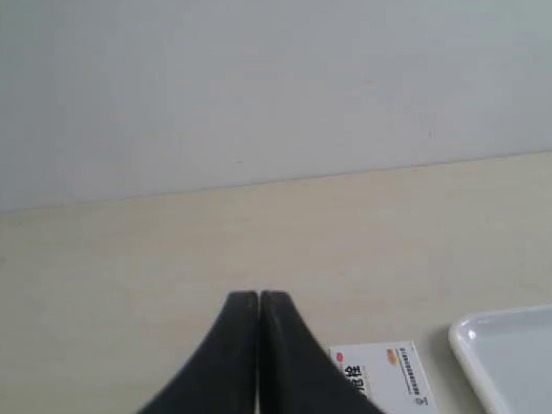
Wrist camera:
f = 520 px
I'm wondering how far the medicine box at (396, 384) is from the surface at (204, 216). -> 13.5 inches.
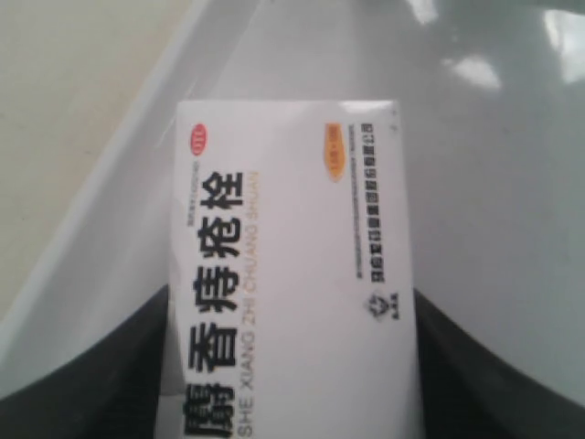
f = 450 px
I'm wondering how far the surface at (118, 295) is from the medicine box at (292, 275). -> 2.7 inches.
